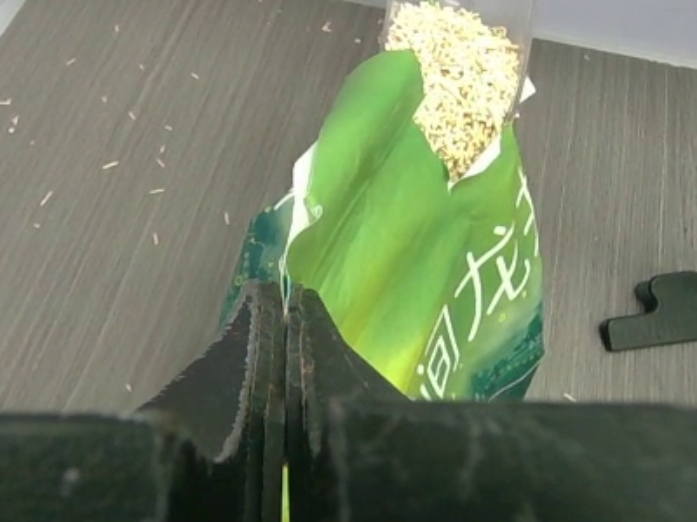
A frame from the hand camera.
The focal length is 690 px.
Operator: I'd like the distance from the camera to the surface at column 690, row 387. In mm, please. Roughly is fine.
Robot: 445 mm
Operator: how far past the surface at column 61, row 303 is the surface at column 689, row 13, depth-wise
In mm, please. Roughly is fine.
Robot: 126 mm
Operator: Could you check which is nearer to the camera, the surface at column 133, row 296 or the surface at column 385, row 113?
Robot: The surface at column 385, row 113
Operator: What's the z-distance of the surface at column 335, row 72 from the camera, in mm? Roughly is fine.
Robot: 551 mm
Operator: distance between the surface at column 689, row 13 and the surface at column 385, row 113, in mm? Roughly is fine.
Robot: 505 mm
